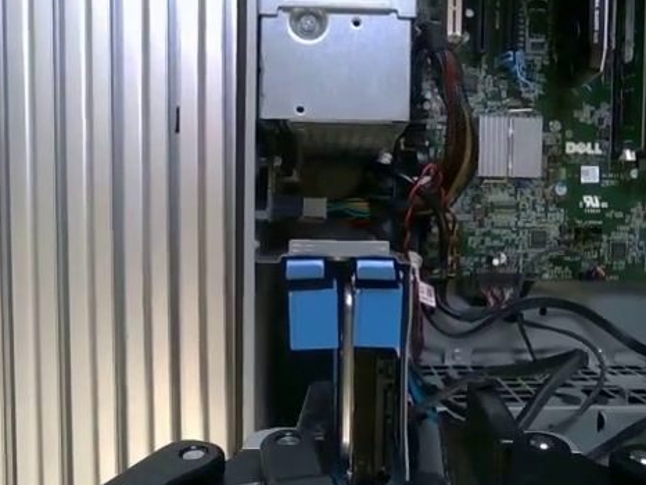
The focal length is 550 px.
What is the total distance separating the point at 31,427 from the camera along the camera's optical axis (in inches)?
15.77

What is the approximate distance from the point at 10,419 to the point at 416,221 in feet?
1.046

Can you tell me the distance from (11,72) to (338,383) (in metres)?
0.321

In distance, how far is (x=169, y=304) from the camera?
1.306ft

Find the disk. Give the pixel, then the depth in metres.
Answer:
[369, 417], 0.249 metres

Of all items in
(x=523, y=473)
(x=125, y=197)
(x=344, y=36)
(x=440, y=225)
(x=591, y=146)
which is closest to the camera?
(x=523, y=473)

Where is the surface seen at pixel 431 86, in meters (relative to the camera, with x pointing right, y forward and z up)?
(0.074, 0.368, 0.106)

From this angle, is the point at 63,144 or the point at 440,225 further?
the point at 63,144

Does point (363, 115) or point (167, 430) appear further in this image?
point (167, 430)

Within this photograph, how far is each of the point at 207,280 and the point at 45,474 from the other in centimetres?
17.9

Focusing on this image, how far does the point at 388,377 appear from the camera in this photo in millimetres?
248

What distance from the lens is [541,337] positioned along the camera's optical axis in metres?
0.390

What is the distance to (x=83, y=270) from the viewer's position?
0.397 meters

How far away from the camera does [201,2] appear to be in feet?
1.287

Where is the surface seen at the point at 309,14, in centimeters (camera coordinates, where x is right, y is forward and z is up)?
(-0.5, 22.7, 9.4)

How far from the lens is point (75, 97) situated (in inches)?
15.47

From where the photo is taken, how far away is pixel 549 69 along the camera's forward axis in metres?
0.368

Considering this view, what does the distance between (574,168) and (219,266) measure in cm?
25.9
